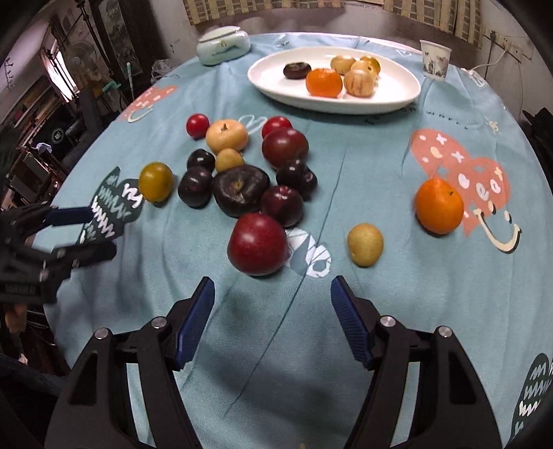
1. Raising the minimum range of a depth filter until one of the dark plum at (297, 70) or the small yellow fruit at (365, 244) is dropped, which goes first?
the small yellow fruit
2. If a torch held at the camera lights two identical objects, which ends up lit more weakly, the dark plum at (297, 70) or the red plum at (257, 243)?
the dark plum
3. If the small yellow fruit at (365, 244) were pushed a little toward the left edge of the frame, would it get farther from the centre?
no
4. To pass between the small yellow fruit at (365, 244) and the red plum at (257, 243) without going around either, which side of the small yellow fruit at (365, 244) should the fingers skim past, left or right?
left
